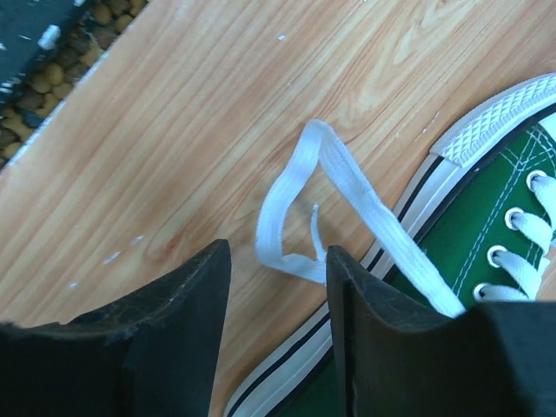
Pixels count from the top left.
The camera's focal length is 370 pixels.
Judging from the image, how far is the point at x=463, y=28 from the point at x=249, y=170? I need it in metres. 0.119m
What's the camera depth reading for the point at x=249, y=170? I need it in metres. 0.149m
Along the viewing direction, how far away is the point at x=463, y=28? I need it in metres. 0.166m
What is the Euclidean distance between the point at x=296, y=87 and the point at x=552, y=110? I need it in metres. 0.114m
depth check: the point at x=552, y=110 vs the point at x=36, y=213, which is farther the point at x=552, y=110
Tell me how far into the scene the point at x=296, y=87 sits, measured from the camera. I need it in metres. 0.146m
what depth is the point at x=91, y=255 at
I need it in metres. 0.137m
